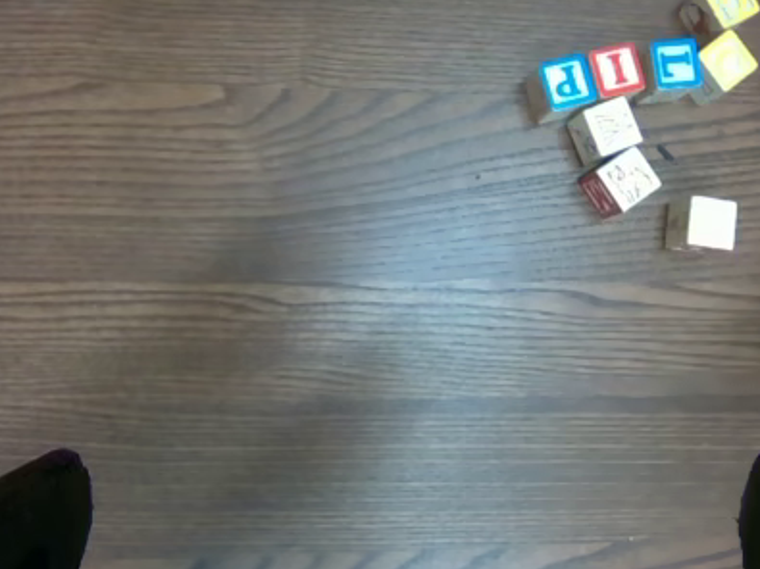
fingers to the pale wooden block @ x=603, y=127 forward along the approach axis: 305 mm
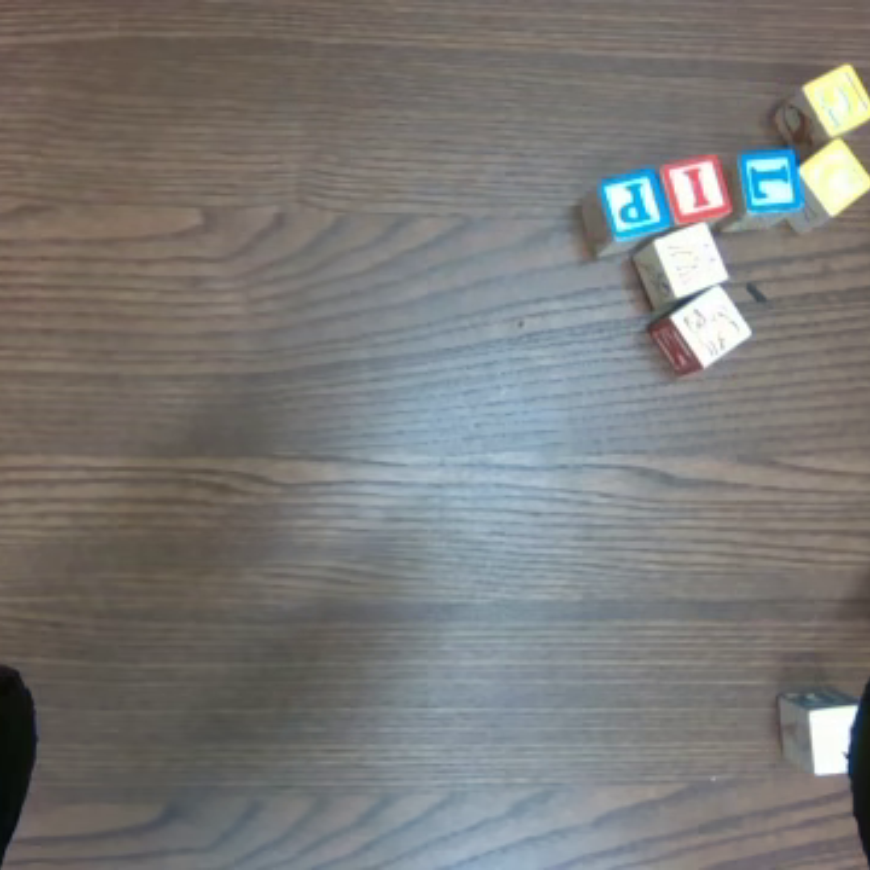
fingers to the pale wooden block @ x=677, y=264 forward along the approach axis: 304 mm
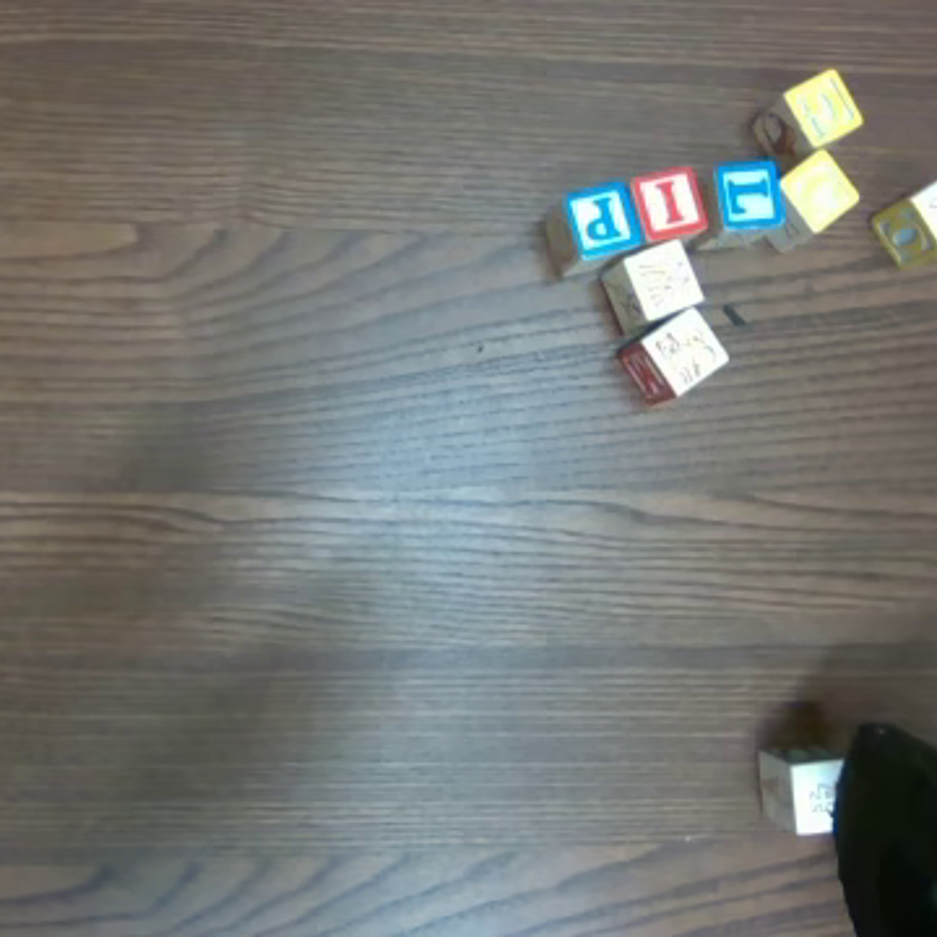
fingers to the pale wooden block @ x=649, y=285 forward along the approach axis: 304 mm
